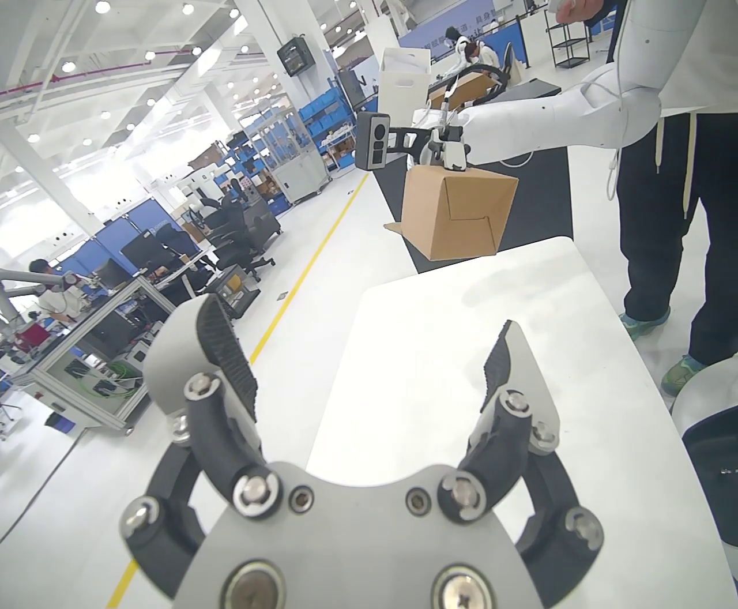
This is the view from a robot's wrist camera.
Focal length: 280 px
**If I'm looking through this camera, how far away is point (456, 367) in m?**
0.56 m

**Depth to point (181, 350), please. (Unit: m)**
0.08 m

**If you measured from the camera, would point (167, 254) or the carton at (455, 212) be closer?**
the carton at (455, 212)

